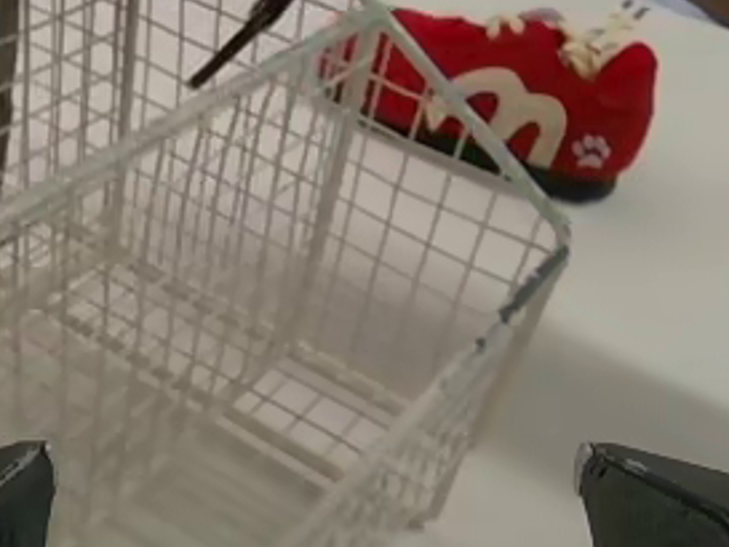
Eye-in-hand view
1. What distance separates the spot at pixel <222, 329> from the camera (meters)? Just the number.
0.371
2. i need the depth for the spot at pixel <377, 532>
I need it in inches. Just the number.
12.4
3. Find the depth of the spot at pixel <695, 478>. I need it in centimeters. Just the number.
8.9
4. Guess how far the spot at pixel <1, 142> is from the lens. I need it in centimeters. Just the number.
29.6
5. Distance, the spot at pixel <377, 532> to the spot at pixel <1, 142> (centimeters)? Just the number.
16.0
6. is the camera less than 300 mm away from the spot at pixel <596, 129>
no
